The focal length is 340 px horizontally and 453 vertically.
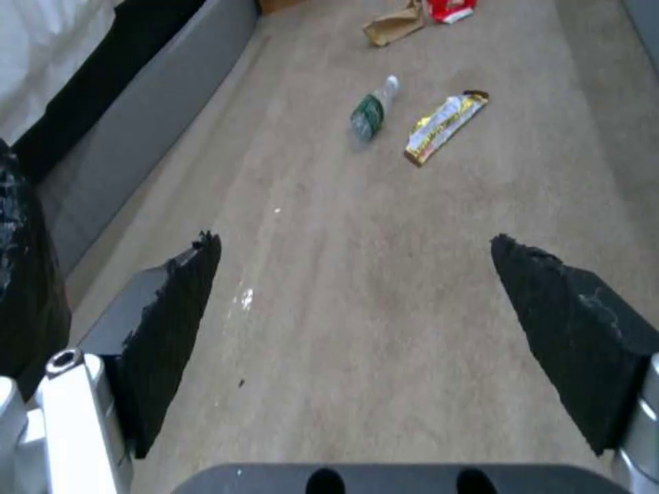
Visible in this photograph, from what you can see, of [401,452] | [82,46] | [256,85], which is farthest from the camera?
[256,85]

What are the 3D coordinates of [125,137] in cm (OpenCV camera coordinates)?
(-60.5, -24.5, 97.9)

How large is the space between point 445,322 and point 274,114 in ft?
2.387

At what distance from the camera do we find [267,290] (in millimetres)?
637

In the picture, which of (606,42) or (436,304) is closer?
(436,304)

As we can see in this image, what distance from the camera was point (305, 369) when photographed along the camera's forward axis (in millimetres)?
524

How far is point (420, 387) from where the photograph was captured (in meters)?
0.455

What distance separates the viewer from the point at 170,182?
3.245 ft

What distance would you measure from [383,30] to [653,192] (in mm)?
743

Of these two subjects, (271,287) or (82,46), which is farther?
(82,46)

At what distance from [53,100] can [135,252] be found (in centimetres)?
32.1

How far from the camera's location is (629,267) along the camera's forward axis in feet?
1.479

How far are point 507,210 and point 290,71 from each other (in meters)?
0.825

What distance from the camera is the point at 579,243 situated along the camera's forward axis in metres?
0.492

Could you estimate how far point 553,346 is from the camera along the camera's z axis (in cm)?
9.4

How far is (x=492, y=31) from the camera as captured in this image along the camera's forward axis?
2.839ft

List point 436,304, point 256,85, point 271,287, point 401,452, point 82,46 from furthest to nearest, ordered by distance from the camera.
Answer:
point 256,85 → point 82,46 → point 271,287 → point 436,304 → point 401,452

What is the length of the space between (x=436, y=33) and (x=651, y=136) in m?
0.568

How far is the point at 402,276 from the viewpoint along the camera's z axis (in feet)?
1.832

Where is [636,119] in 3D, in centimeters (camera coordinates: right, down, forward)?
(52.9, -16.8, 57.4)

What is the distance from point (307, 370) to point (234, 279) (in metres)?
0.245

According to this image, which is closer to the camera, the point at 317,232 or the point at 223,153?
the point at 317,232

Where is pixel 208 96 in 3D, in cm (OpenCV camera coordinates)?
(-44.9, -41.8, 122.0)
